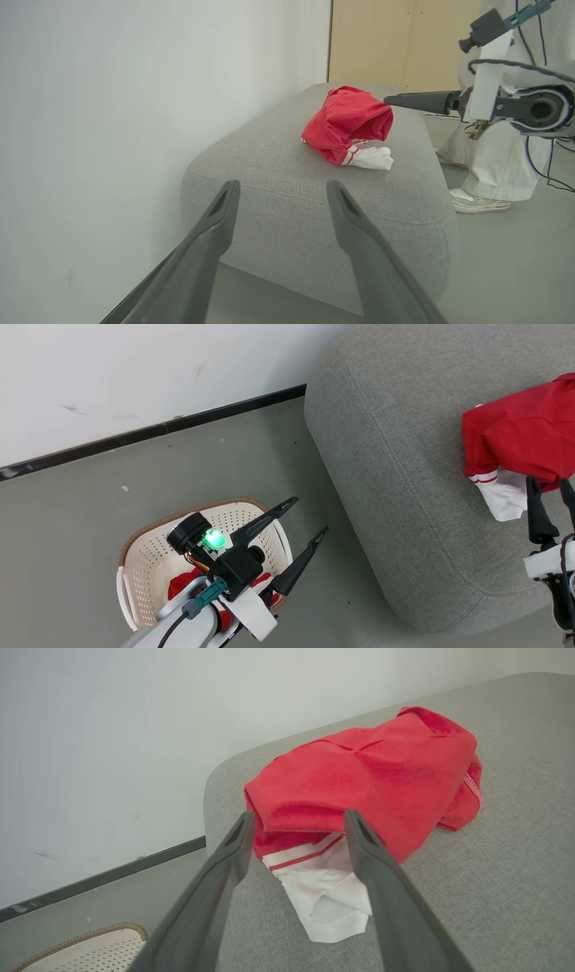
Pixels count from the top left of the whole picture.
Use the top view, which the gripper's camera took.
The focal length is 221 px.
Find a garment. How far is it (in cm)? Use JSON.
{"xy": [346, 121], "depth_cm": 34.5}
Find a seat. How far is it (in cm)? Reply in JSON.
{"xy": [270, 153], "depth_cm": 45.7}
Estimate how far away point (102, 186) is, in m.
0.422
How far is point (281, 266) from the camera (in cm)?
40.6
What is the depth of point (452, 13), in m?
1.474
